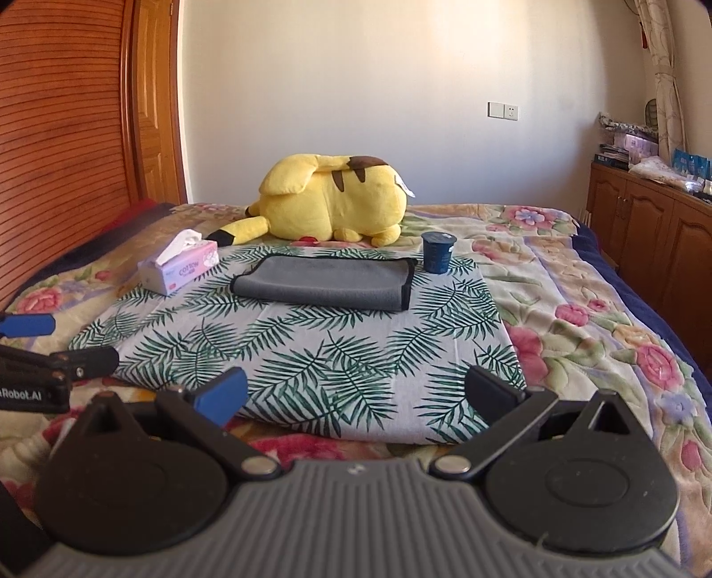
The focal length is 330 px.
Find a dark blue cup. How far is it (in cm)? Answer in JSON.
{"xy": [438, 243], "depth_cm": 55.9}
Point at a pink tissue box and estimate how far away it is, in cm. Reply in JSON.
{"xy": [167, 278], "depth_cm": 49.9}
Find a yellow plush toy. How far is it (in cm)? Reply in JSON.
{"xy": [320, 197], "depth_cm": 75.5}
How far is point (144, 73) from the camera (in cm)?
120.2
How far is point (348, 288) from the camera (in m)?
0.50
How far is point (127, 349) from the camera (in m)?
0.36
